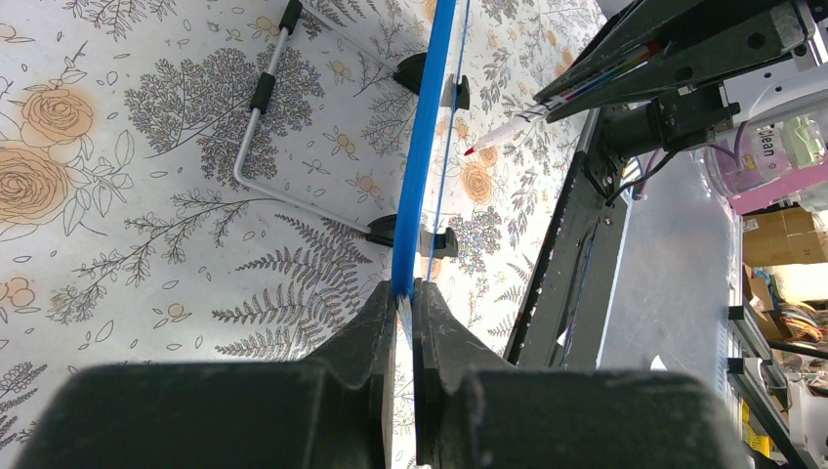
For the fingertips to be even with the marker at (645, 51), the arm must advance 15.2 cm.
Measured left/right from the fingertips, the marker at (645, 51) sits 13.2 cm right.
